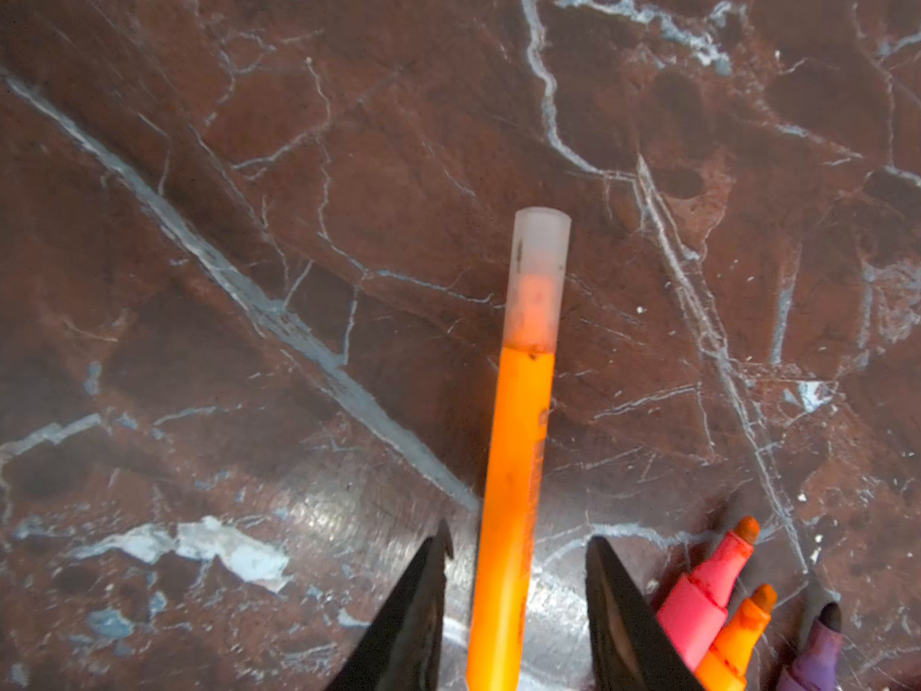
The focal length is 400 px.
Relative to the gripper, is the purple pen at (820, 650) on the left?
no
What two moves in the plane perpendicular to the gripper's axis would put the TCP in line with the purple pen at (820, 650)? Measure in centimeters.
right by 9.9 centimeters / down by 5.5 centimeters
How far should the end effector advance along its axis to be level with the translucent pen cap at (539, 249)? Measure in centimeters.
about 4.5 centimeters
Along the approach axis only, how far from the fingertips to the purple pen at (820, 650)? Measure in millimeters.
about 10 millimeters
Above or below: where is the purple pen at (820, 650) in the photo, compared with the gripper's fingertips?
below
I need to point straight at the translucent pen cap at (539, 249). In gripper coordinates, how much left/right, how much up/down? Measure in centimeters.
right by 0.8 centimeters / up by 5.8 centimeters
